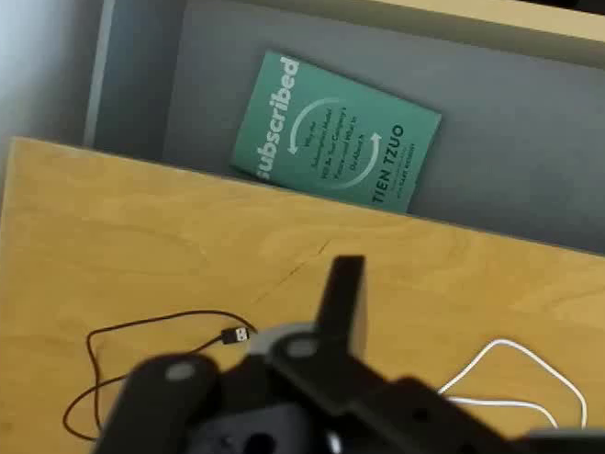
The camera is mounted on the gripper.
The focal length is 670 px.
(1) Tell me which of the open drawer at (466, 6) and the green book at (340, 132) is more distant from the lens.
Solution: The green book
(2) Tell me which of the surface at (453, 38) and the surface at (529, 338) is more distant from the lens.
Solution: The surface at (453, 38)
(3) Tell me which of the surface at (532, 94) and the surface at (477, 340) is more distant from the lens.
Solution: The surface at (532, 94)
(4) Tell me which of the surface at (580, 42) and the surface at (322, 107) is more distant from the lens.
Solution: The surface at (322, 107)
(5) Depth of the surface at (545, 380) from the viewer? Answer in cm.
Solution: 61.2cm
